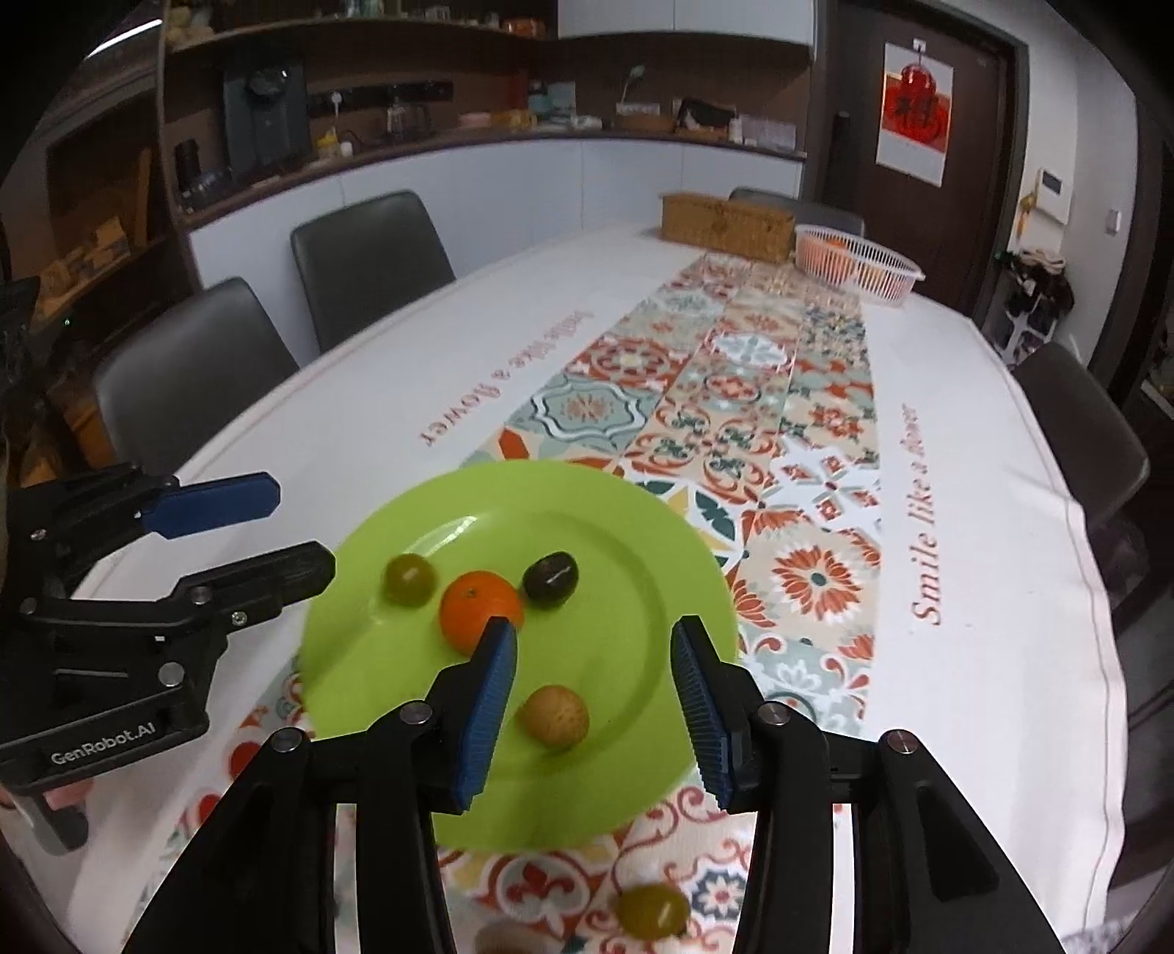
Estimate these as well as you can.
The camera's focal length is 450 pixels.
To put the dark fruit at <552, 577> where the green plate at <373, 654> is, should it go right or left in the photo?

left

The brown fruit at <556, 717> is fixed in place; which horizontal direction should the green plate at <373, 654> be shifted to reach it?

right

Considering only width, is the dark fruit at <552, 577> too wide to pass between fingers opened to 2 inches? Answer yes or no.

no

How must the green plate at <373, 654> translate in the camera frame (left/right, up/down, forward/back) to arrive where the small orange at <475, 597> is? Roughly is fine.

right: 2 inches, up: 1 inch and back: 0 inches

